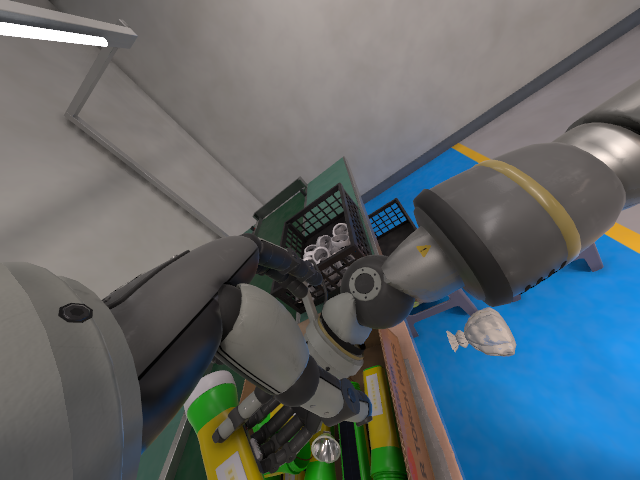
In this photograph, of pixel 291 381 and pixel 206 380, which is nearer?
pixel 291 381

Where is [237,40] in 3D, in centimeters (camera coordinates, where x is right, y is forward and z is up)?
(-56.5, 158.1, 136.7)

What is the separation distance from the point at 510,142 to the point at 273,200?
1.695 m

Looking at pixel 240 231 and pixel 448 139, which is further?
pixel 448 139

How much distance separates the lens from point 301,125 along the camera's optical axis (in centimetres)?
190.3

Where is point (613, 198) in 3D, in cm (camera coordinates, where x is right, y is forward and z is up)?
(18.8, 14.8, 2.7)

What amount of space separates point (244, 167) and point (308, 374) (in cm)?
224.3

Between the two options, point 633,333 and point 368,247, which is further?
point 633,333

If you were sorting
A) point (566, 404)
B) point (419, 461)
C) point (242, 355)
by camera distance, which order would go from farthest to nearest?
point (566, 404)
point (419, 461)
point (242, 355)

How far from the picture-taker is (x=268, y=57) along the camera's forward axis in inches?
64.52

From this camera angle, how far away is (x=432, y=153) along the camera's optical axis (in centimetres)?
205.0

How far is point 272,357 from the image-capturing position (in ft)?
0.240

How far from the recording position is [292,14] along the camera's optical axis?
59.48 inches

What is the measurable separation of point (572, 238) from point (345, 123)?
6.551 ft

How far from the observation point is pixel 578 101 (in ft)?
4.844

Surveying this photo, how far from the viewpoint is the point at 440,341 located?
3.565ft

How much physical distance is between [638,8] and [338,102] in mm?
2035

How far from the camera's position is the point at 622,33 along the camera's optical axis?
5.230ft

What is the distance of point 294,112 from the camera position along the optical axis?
72.68 inches

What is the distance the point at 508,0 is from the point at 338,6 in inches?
43.32

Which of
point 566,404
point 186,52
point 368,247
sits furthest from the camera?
point 186,52

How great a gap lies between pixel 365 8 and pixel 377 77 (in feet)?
1.281

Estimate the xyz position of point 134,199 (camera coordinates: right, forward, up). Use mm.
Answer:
(-981, 1221, 214)
